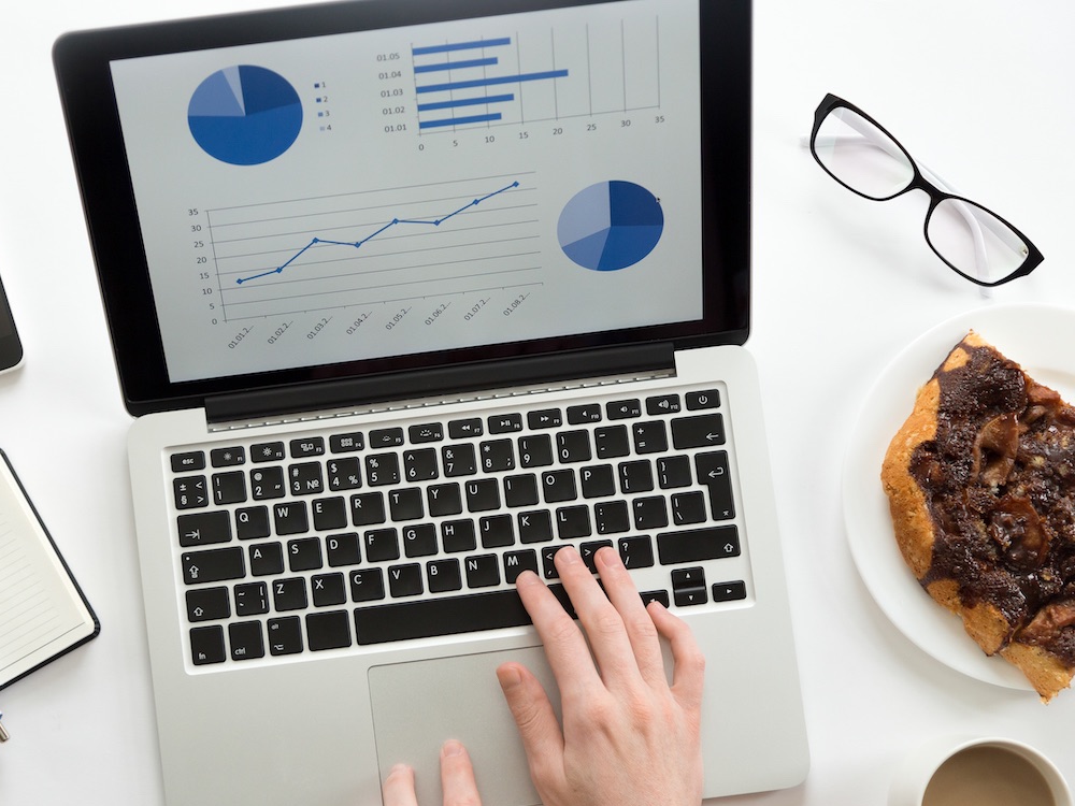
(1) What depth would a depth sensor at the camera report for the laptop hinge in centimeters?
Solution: around 56.9 cm
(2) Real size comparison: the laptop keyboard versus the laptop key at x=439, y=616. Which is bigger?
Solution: the laptop keyboard
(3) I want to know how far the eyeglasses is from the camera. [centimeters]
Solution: around 62.0 cm
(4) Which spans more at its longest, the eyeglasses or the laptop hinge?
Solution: the laptop hinge
